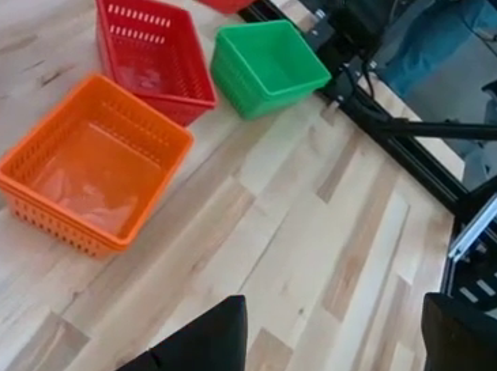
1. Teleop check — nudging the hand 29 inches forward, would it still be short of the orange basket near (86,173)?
No
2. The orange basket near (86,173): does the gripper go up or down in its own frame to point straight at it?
Down
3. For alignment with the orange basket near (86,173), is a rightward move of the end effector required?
No
